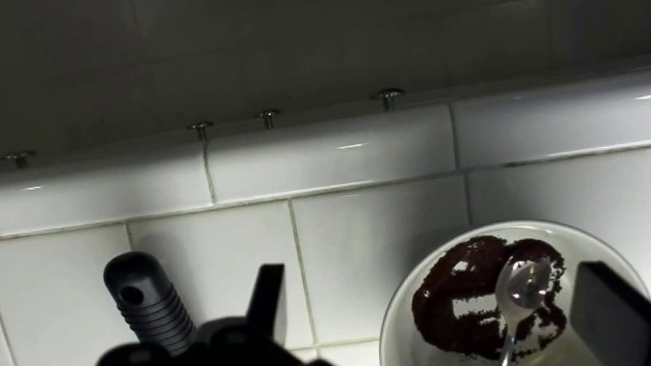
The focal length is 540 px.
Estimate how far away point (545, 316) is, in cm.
33.7
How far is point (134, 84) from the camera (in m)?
1.305
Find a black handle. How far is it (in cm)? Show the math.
Location: (139, 285)
Endpoints: (125, 318), (174, 289)
Size in the image = √((174 − 125)² + (318 − 289)²) = 57 px
True size ≈ 3.4 cm
Depth = focal length × true size / size in the image = 540 × 3.4 / 57 = 32.2 cm
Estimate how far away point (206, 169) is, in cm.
34.2
